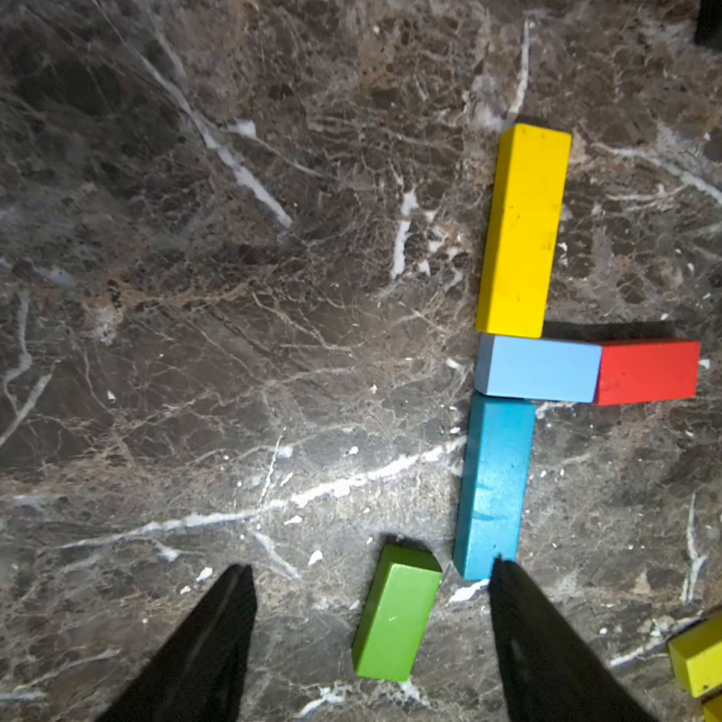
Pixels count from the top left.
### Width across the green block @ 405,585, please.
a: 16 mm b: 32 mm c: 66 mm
b

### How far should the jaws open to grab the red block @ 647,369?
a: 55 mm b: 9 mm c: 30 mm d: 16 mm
c

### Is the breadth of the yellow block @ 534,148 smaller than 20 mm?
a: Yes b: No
b

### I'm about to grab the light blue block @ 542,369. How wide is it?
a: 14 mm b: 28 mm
b

